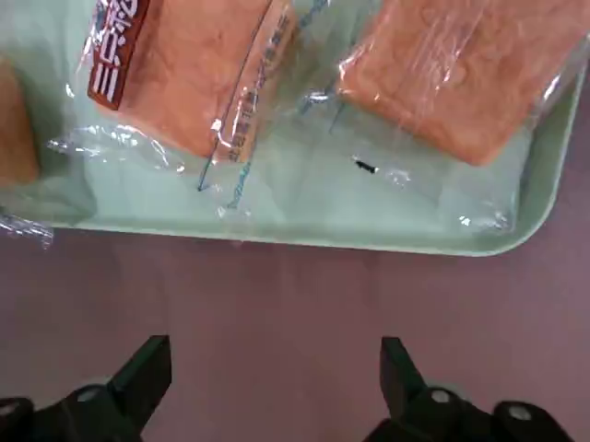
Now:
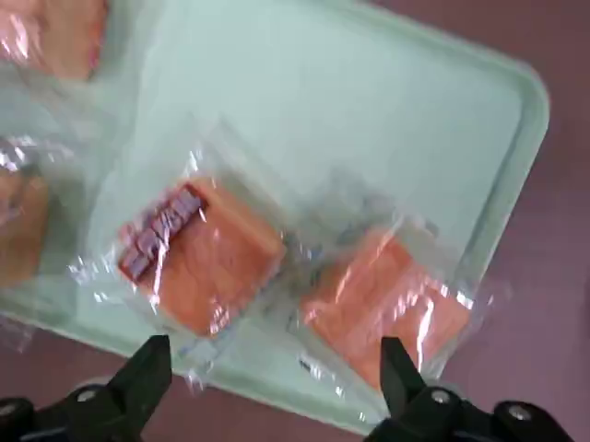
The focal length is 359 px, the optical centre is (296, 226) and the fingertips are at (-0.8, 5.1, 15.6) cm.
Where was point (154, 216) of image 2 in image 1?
[105, 9]
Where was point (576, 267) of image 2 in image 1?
out of view
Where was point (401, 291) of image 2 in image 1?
out of view
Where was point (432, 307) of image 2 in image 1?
out of view
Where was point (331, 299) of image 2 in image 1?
[374, 34]
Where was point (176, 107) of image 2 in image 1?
out of view
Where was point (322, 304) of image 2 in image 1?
[360, 47]
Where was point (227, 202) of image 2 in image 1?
out of view
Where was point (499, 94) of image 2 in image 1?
out of view
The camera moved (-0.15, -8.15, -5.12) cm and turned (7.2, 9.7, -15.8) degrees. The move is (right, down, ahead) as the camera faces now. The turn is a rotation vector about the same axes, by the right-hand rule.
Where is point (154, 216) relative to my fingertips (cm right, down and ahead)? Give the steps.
Same point in image 1: (105, 9)
Lens distortion: small
Corrected for the turn = (105, 9) rotated by (-7.2, -9.7, 15.8) degrees = (103, -2)
Parallax in y = -2 - 216 = -218 px
Pixels from centre = -2 - 226 = -228 px
Depth = (focal length · move down - pixels from centre · move ahead) / parallax = (359 · (-8.15) - (-228) · (-5.12)) / (-218) = (-2925.85 - 1167.36) / (-218) = -4093.21 / (-218) = 18.8 cm
Right of the camera = (x - centre x) · depth / focal length = (154 - 296) · 18.8 / 359 = -7.4 cm
Down from the camera = (y - centre y) · depth / focal length = (216 - 226) · 18.8 / 359 = -0.5 cm
From the fingertips = (right, down, depth) - fingertips = (-7.4, -0.5, 18.8) - (-0.8, 5.1, 15.6) = (-6.6, -5.6, 3.2) cm
Between the fingers? no
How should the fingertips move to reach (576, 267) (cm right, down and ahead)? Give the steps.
Same point in image 1: out of view, so can't triangulate
Depth ≈ 23.7 cm
Right of the camera ≈ 18.7 cm
Down from the camera ≈ 2.8 cm
From the fingertips = (right, down, depth) - fingertips = (18.7, 2.8, 23.7) - (-0.8, 5.1, 15.6) = (19.5, -2.3, 8.1) cm
Between the fingers? no
